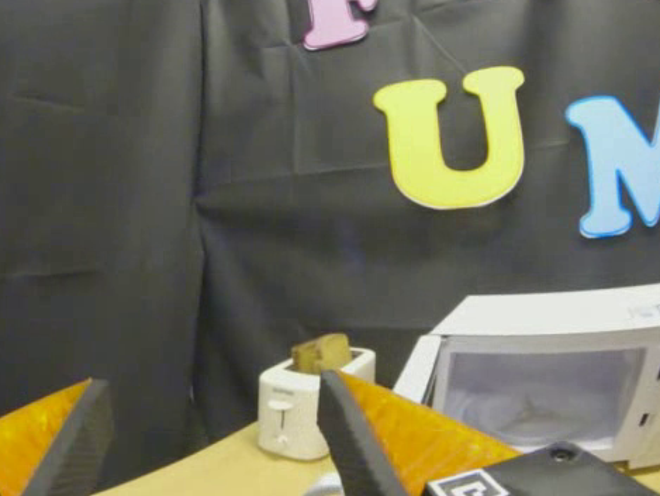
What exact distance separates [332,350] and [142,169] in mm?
648

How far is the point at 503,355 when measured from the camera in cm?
58.2

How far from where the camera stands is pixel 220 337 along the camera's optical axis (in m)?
1.16

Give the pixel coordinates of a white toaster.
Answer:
(310, 398)

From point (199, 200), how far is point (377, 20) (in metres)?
0.73

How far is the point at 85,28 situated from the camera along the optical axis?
0.81m

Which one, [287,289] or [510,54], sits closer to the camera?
[510,54]

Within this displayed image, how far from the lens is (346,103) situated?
41.54 inches

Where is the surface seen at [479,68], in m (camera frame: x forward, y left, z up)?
(0.933, -0.372, 0.444)

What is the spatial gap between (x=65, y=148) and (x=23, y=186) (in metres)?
0.14

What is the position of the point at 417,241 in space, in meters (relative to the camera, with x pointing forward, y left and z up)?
(0.995, -0.196, 0.012)

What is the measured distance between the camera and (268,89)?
44.90 inches

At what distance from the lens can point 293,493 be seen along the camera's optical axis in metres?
0.59

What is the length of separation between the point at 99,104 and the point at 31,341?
615 mm

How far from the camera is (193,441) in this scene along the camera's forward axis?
114.3cm

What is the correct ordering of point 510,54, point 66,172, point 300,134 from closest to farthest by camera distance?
point 66,172 → point 510,54 → point 300,134

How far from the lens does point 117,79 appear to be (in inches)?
35.74

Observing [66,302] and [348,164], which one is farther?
[348,164]
